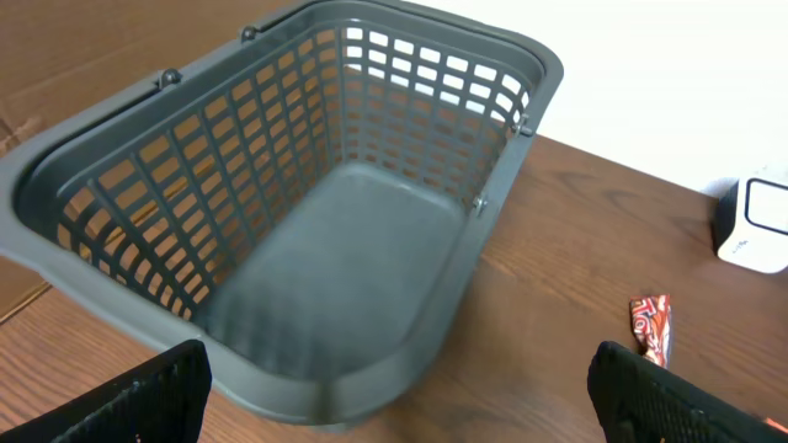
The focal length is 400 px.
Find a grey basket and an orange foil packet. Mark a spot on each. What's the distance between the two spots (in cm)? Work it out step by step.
Grey basket: pixel (255, 207), depth: about 50.4 cm
Orange foil packet: pixel (649, 308), depth: about 50.3 cm
Gap in the image plane: about 51.5 cm
Depth gap = 50.4 - 50.3 = 0.1 cm
Total distance = sqrt(gap in the image plane^2 + depth gap^2) = sqrt(51.5^2 + 0.1^2) = 51.5 cm
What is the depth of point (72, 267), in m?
0.21
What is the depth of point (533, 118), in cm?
33.8
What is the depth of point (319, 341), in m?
0.46
